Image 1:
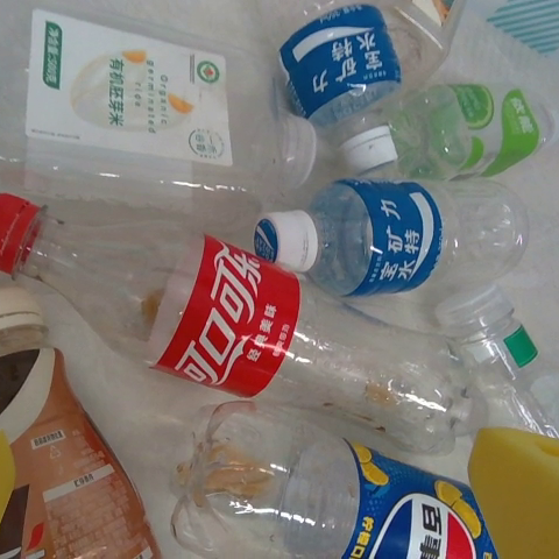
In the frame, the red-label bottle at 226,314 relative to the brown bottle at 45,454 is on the right.
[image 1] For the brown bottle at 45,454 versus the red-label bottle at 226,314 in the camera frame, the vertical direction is down.
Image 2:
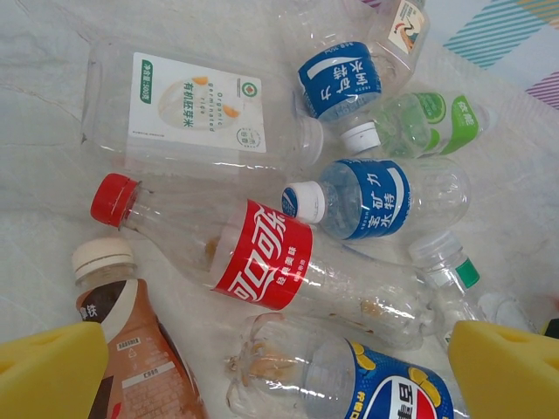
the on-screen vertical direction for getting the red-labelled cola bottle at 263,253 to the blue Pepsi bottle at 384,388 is down
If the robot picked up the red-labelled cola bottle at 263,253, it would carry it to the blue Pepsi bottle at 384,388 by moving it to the right in the frame.
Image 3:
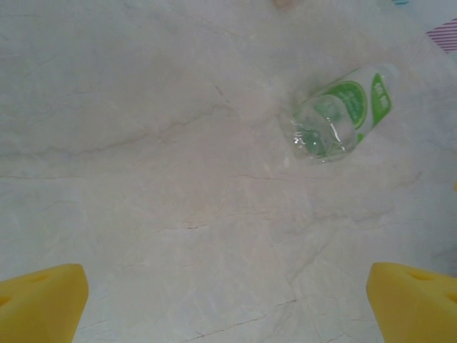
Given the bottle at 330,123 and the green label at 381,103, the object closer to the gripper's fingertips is the bottle.
